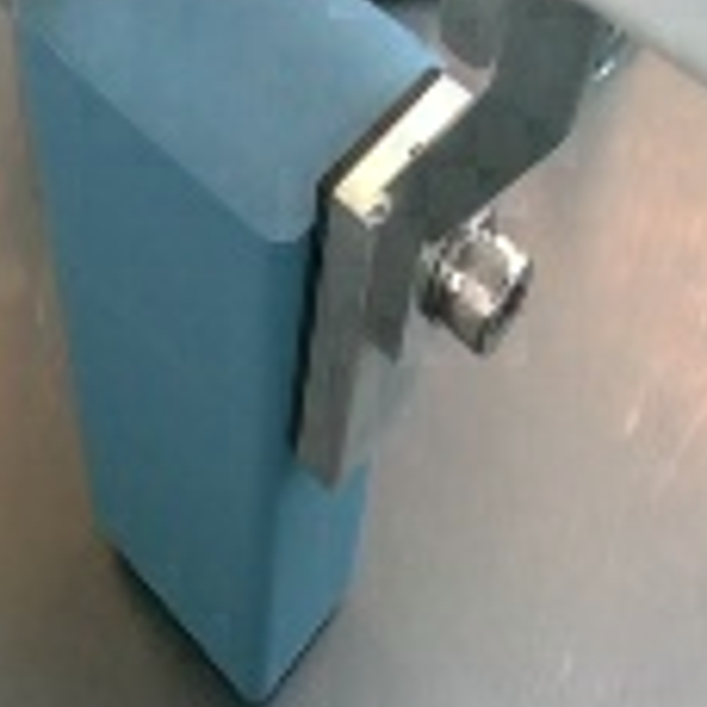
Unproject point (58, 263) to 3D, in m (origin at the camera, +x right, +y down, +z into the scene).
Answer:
(-0.047, -0.011, 0.152)

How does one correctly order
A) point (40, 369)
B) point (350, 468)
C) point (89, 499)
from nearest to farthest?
point (350, 468), point (89, 499), point (40, 369)

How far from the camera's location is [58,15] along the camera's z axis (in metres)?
0.13

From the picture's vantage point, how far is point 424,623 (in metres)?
0.21

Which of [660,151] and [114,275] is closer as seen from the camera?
[114,275]

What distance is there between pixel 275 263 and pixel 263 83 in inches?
0.78

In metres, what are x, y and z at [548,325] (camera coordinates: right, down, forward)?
(0.046, -0.005, 0.251)

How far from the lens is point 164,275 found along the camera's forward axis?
13.2 centimetres

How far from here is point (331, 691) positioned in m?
0.20

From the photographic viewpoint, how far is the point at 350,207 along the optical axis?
4.41 inches

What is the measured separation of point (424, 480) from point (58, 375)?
8.9 cm

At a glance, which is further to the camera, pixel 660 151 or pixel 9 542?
pixel 660 151

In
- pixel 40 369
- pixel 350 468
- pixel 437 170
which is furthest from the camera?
pixel 40 369

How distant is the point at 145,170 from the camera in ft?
0.40

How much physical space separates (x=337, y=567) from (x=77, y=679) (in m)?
0.06

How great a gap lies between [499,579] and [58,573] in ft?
0.31

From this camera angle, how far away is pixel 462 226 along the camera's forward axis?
0.12 m

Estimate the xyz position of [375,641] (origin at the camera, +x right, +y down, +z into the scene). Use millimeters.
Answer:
(4, 46, 205)

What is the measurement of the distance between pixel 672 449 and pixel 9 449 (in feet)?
0.50

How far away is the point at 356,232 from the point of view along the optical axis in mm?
113

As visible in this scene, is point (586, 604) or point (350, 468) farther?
point (586, 604)

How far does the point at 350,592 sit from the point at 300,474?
0.208 feet

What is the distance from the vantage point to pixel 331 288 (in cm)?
12.0
